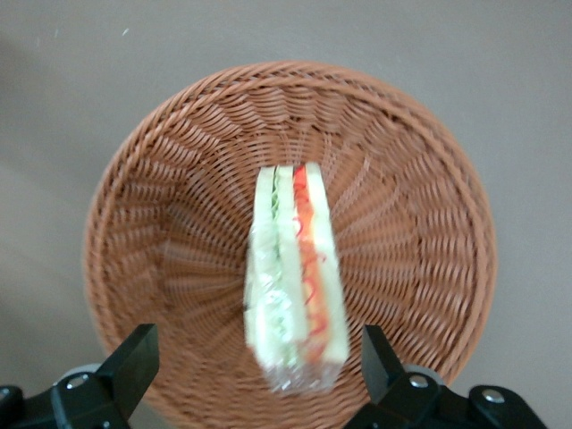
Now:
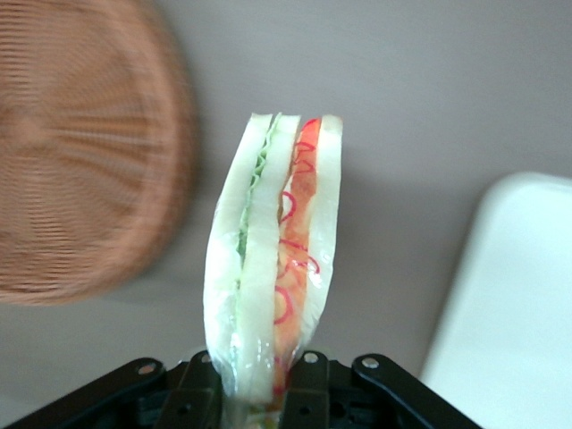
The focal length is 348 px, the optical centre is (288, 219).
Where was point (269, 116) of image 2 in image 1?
moved
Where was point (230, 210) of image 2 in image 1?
moved
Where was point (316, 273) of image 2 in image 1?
moved
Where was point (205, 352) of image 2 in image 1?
on the gripper
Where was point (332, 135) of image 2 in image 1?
moved
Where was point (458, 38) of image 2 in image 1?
out of view
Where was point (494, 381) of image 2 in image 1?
out of view
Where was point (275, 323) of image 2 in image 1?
moved
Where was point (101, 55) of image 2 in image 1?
[392, 230]
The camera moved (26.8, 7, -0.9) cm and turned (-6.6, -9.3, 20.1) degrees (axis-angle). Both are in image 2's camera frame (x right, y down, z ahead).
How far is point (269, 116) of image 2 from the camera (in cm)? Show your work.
In image 1: it moved, so can't triangulate
Depth ≈ 15.6 cm
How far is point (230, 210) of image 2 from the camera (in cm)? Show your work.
In image 1: it moved, so can't triangulate
Depth ≈ 12.7 cm
